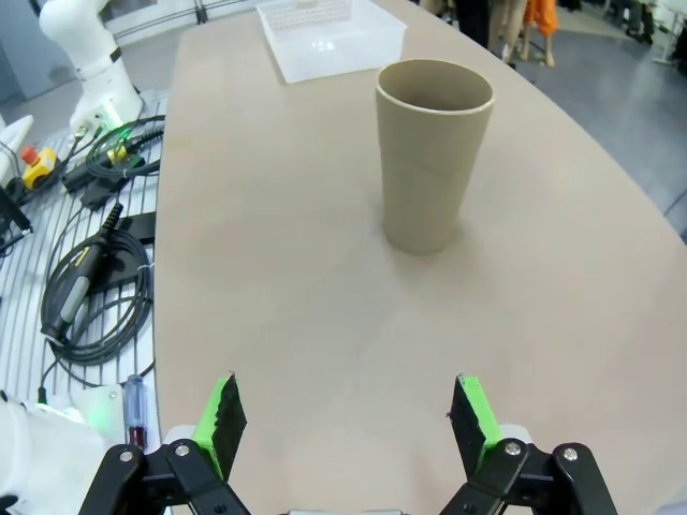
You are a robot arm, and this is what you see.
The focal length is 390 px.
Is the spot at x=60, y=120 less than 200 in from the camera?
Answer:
yes
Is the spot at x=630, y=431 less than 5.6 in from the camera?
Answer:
no
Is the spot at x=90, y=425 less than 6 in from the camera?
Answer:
no
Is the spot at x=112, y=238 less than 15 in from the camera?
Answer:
no
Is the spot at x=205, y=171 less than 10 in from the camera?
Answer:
no
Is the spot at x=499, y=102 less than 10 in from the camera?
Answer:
no
